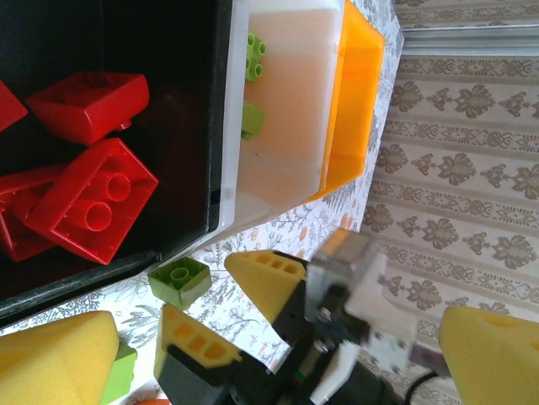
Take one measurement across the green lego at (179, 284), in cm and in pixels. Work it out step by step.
True size ~ 4.3 cm
Opposite edges: (154, 294), (210, 273)
Size in the image = sqrt((210 - 154)**2 + (294 - 273)**2) = 60 px
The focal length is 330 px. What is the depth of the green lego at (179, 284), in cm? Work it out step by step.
Distance = focal length * true size / size in the image = 330 * 4.3 / 60 = 23.6 cm
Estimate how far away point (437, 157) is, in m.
0.70
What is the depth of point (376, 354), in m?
0.15
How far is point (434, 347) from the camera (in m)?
0.71
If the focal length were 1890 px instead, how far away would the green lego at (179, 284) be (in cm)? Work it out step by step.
Distance = focal length * true size / size in the image = 1890 * 4.3 / 60 = 135.4 cm
